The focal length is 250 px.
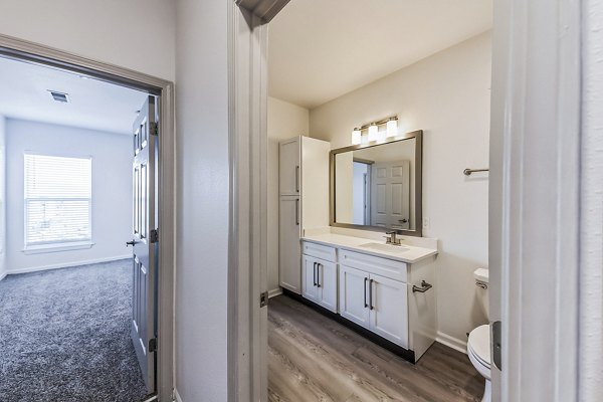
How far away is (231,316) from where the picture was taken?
3.15 feet

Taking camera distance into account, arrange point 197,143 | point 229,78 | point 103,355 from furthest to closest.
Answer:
point 103,355, point 197,143, point 229,78

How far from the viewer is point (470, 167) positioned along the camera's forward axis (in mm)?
2061

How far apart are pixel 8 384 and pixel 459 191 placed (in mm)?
3715

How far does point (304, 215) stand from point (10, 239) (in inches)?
192

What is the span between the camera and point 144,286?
177 centimetres

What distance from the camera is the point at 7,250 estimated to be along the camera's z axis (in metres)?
3.99

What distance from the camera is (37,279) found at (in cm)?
383

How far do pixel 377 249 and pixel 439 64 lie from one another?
1773 mm

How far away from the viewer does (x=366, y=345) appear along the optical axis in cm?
218

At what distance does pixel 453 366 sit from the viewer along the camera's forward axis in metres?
1.92

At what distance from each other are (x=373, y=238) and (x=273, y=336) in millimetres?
1462

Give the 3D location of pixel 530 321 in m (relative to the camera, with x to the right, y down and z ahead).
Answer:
(0.29, 0.15, 0.31)

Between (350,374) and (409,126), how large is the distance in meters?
2.25

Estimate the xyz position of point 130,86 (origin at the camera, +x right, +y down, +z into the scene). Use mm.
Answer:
(-1017, -677, 1472)

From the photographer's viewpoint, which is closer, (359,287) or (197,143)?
(197,143)

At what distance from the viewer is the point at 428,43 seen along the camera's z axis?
2094 mm

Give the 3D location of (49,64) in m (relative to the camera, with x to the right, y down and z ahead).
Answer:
(-1.27, -0.69, 1.25)

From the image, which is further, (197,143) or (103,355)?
(103,355)

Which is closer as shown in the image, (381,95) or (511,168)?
(511,168)

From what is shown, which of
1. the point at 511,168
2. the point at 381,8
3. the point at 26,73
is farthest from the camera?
the point at 26,73

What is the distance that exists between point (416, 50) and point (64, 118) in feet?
16.7

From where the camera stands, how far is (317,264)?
2795mm
